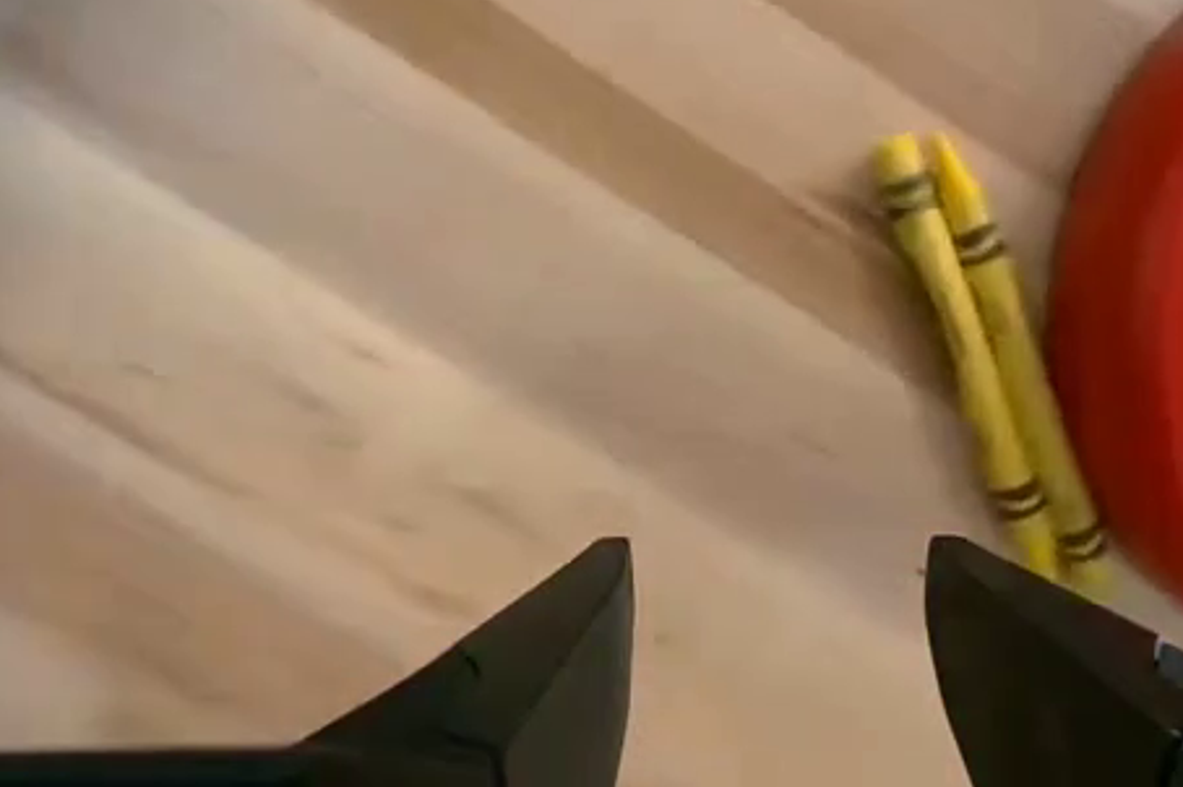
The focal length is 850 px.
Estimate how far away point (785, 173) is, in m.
0.165
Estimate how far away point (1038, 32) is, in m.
0.162
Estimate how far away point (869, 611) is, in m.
0.177
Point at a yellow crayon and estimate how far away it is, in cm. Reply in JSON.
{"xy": [983, 254], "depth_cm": 16.2}
